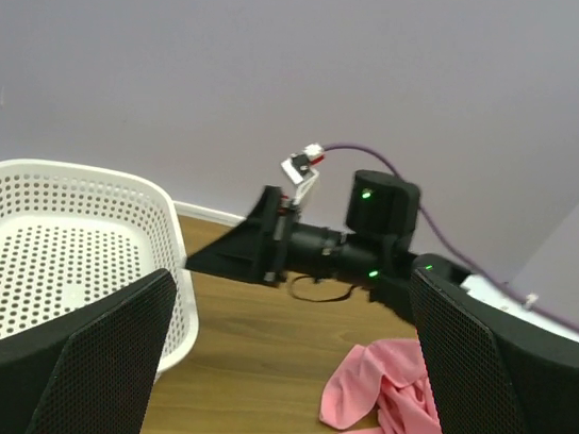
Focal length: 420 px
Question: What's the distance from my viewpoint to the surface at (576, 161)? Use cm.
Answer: I'd say 86.9 centimeters.

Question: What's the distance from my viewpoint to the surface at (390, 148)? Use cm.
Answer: I'd say 79.2 centimeters.

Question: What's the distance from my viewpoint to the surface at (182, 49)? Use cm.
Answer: I'd say 64.5 centimeters.

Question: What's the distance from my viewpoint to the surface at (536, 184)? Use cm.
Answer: I'd say 89.3 centimeters.

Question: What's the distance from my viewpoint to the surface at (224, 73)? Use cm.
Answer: I'd say 67.3 centimeters.

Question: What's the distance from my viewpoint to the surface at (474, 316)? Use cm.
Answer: I'd say 9.5 centimeters.

